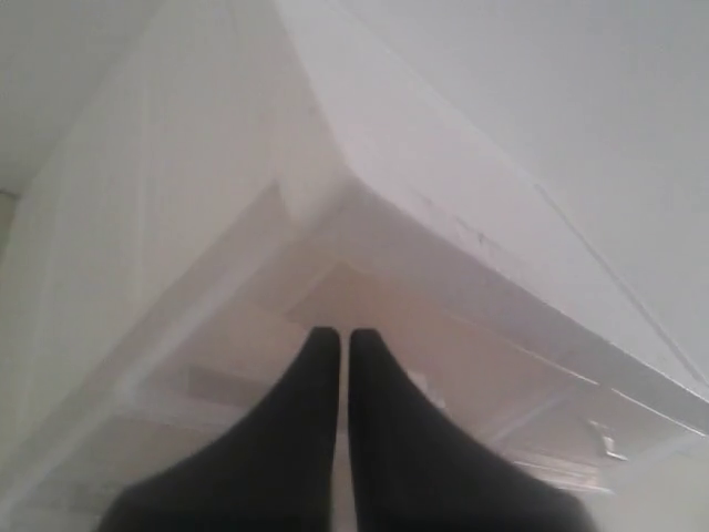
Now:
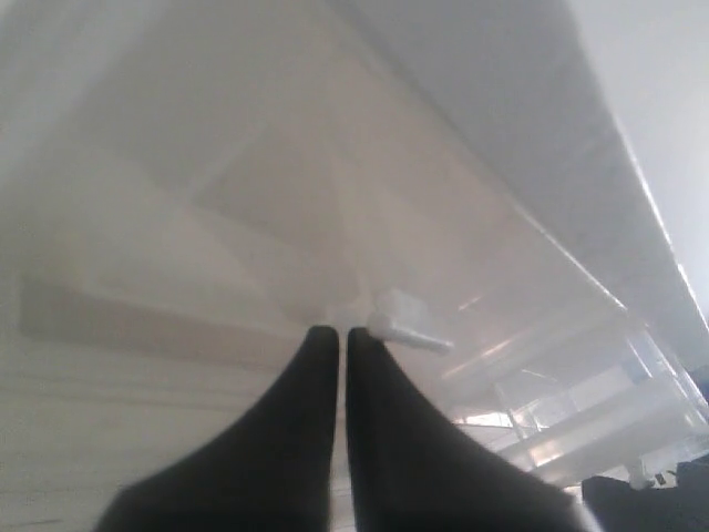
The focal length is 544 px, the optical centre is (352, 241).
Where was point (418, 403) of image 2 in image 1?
on the gripper
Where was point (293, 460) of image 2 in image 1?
on the gripper
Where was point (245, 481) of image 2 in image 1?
on the gripper
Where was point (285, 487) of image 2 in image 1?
on the gripper
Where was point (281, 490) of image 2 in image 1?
on the gripper
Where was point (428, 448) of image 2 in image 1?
on the gripper
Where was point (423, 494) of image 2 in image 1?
on the gripper
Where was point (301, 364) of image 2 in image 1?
on the gripper
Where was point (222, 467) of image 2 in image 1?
on the gripper
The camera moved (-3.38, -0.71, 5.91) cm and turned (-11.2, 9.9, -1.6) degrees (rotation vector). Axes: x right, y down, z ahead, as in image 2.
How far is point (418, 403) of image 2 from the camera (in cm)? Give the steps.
Same point in image 1: it moves with the camera, so can't triangulate
Estimated depth ≈ 8.4 cm
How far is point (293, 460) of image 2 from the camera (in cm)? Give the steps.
Same point in image 1: it moves with the camera, so can't triangulate
Estimated depth ≈ 6.7 cm
